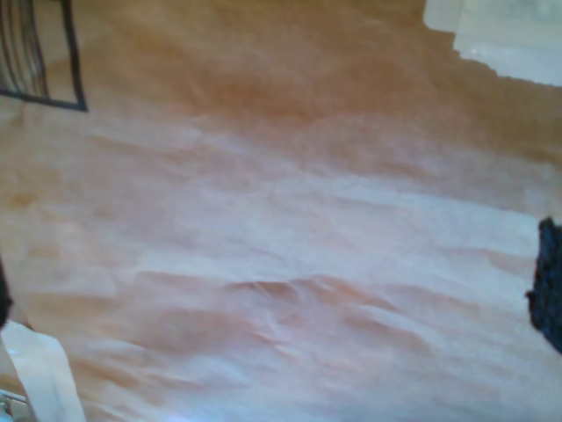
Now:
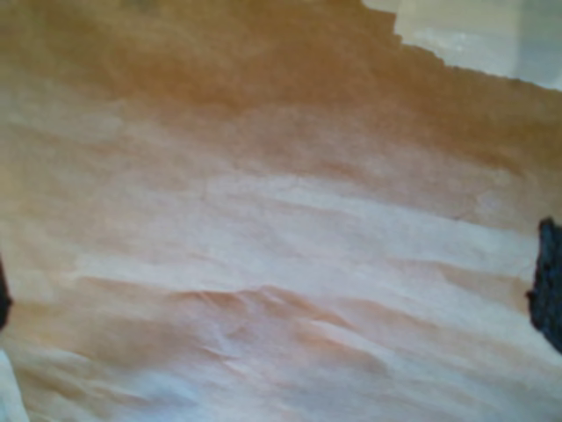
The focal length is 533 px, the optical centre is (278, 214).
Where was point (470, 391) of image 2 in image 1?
[508, 364]
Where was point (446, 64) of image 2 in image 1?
[499, 75]
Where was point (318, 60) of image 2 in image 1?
[384, 75]
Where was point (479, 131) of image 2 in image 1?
[528, 133]
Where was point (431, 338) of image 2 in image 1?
[474, 317]
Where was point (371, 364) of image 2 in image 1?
[416, 343]
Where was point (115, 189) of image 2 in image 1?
[185, 191]
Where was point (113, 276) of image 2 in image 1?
[174, 270]
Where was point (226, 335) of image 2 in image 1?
[279, 321]
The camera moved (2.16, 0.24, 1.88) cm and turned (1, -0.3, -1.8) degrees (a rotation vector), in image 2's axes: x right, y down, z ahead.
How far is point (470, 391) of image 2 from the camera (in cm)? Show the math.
In image 1: (508, 364)
Lens distortion: small
Without the rotation = (508, 364) rotated by (-1, 0.3, 1.8) degrees = (508, 382)
Shift in x = 508 - 470 = 38 px
Pixels from centre = 508 - 278 = 230 px
Depth = (focal length × move right - pixels from centre × move ahead) / shift = (533 × 2.16 - 230 × 1.88) / 38 = (1151.28 - 432.4) / 38 = 718.88 / 38 = 18.9 cm
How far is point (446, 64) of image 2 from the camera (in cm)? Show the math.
In image 1: (499, 75)
Lens distortion: small
Without the rotation = (499, 75) rotated by (-1, 0.3, 1.8) degrees = (505, 92)
Shift in x = 505 - 446 = 59 px
Pixels from centre = 505 - 278 = 227 px
Depth = (focal length × move right - pixels from centre × move ahead) / shift = (533 × 2.16 - 227 × 1.88) / 59 = (1151.28 - 426.76) / 59 = 724.52 / 59 = 12.3 cm
